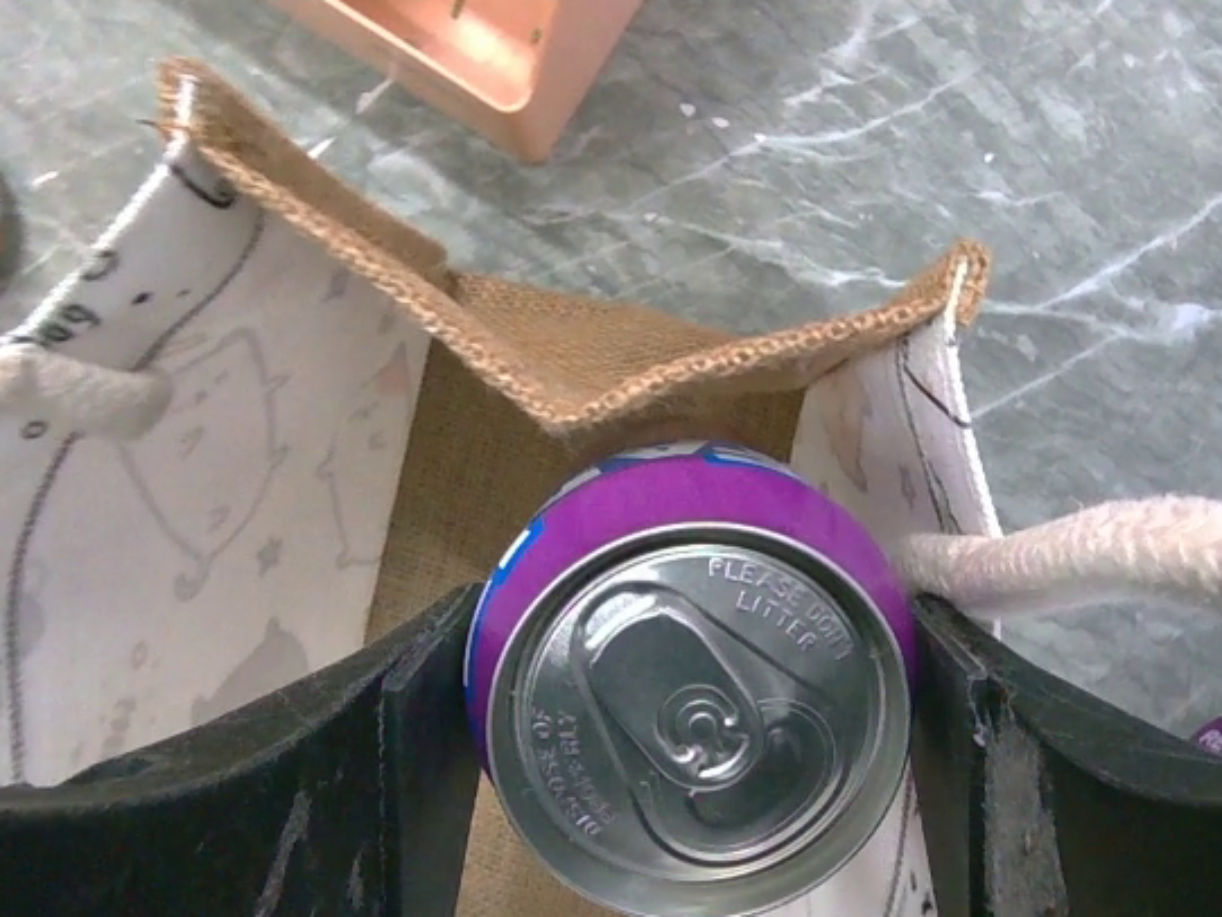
Check whether the width of the purple soda can located at [690, 653] is under 5 in. (yes/no) Yes.
Of the two, the purple soda can located at [690, 653] and the canvas bag located at [249, 486], which is closest to the camera? The purple soda can.
Guess how far the orange slotted organiser tray located at [500, 46] is from the lens. Approximately 10.5 in.
